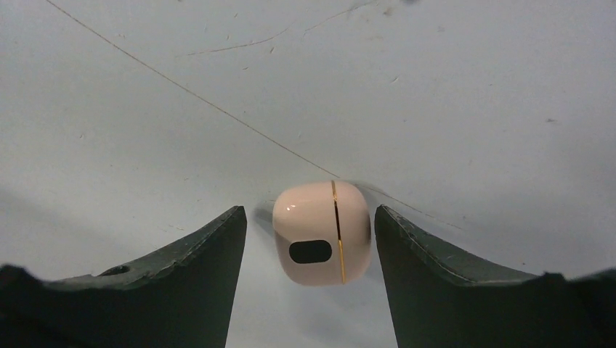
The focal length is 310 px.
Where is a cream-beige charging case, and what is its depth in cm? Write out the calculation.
Pixel: (321, 233)
Edges: (317, 182), (328, 285)
Size in pixels = √((328 - 317)² + (285 - 182)²) = 104 px
Actual size ≈ 4.9 cm
Depth = focal length × actual size / size in pixels = 310 × 4.9 / 104 = 14.6 cm
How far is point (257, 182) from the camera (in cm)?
15.1
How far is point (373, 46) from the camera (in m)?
0.13
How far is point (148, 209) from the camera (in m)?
0.16
